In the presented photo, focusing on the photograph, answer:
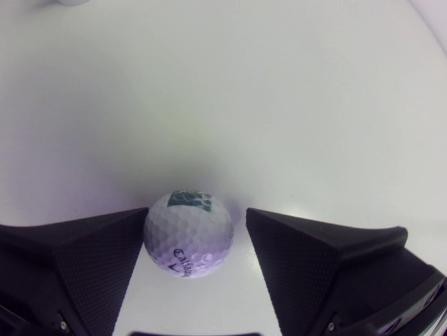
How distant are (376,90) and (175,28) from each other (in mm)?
185

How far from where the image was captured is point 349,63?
0.150 metres

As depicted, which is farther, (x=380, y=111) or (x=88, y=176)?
(x=380, y=111)

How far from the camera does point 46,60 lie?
109mm

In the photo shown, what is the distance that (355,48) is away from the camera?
154mm

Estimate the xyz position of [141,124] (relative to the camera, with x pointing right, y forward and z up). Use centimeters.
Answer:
(-4.9, 11.9, 2.6)

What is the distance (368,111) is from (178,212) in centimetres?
17.2

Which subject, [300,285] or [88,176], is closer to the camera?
[300,285]

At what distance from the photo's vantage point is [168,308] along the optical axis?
0.114 meters

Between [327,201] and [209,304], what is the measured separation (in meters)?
0.105

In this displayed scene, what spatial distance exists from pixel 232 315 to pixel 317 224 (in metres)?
0.095

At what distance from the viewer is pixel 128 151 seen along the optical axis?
4.62 inches

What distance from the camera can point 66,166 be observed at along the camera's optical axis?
0.360 feet

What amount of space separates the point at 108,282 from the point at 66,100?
0.394 ft

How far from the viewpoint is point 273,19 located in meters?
0.141

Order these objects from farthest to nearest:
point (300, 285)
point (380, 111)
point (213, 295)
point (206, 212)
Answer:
1. point (380, 111)
2. point (213, 295)
3. point (206, 212)
4. point (300, 285)

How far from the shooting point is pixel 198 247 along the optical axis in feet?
0.295

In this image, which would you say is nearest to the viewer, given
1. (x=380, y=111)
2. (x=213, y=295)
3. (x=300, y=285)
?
(x=300, y=285)

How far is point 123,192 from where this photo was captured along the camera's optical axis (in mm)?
115

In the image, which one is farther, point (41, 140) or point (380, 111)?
point (380, 111)

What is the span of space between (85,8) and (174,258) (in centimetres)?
20.5

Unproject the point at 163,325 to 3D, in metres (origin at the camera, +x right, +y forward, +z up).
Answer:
(-0.037, 0.112, -0.109)

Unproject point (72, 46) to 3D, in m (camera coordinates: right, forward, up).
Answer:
(-0.114, 0.114, 0.094)
